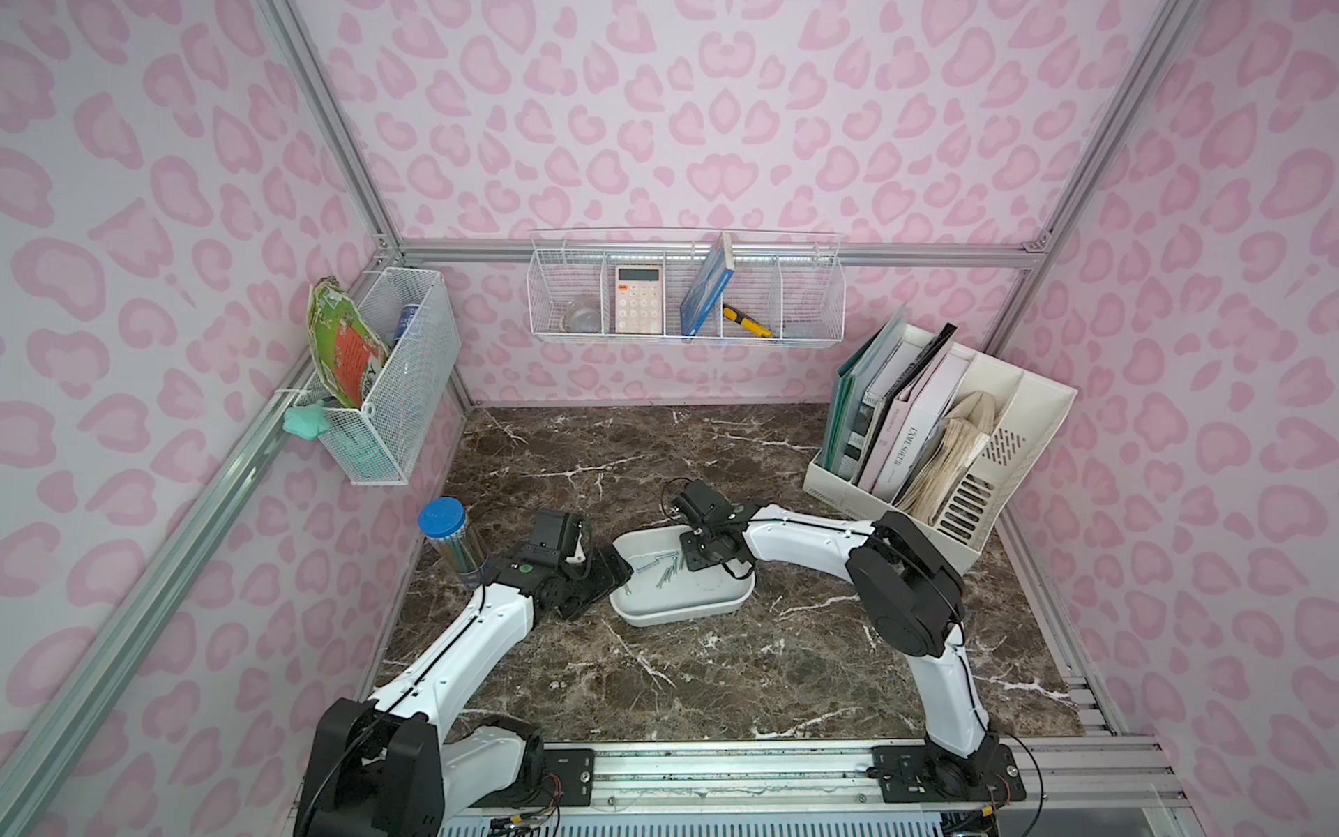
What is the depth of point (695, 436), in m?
1.175
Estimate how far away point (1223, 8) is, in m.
0.666
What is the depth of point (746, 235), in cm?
96.6
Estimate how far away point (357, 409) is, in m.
0.698
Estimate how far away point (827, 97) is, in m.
0.805
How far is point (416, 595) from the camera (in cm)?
93.9
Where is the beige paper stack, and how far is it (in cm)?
(943, 457), 89.2 cm
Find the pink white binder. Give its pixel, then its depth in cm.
(916, 403), 86.2 cm
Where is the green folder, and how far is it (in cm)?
(855, 376), 83.0 cm
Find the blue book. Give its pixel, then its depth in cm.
(710, 287), 89.0 cm
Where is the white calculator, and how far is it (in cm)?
(638, 289), 97.0 cm
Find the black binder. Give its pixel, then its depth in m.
(891, 367), 0.940 m
